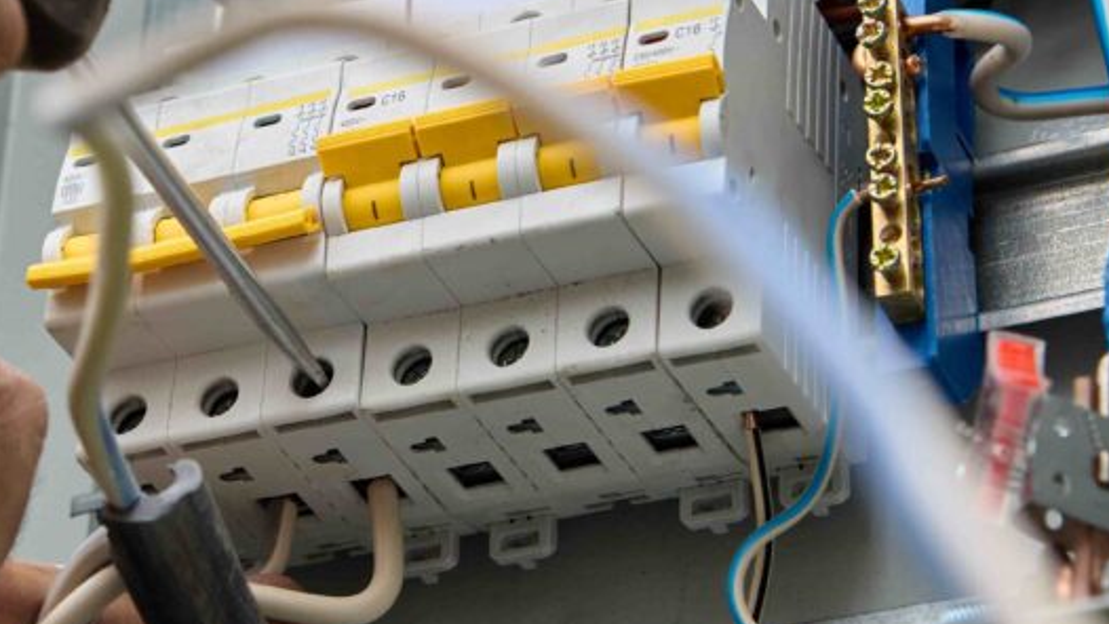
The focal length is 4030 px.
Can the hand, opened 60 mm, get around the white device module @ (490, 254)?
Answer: no
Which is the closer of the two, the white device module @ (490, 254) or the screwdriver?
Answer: the screwdriver
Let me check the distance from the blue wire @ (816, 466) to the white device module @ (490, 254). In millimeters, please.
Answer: 76 mm
